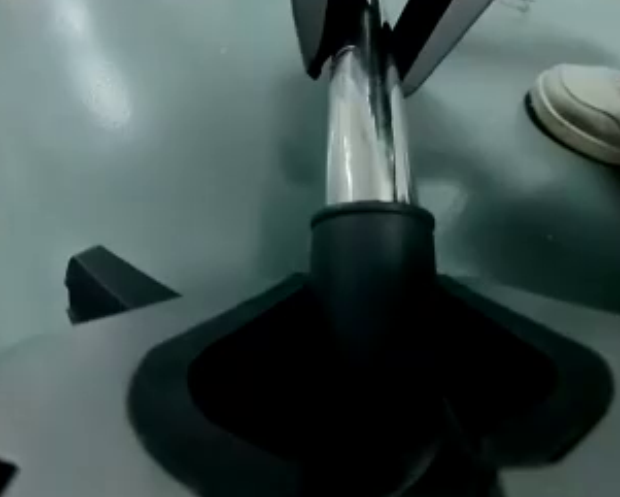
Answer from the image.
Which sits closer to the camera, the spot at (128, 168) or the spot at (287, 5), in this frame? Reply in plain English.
Pretty sure it's the spot at (128, 168).
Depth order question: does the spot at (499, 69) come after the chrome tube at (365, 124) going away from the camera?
yes
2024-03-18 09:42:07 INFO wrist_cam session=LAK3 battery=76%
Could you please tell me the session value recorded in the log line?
The session value in the log line is LAK3.
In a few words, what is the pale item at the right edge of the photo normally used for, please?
Wearing on a foot
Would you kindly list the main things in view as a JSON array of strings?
["shiny metal tube", "black collar and base", "dark wedge-shaped piece", "pale shoe", "smooth grey-green floor"]
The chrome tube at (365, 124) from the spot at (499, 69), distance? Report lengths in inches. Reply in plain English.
Somewhere around 10.7 inches.
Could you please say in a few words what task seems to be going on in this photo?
Not clear from this photo
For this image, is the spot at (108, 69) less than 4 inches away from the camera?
no
